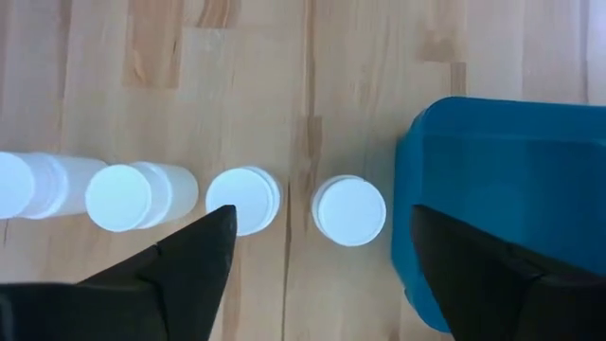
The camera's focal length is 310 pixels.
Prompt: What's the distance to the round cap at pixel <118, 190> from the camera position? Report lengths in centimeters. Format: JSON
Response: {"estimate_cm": 16.3}

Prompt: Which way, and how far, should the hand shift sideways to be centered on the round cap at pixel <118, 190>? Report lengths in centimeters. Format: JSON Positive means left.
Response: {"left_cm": 10.8}

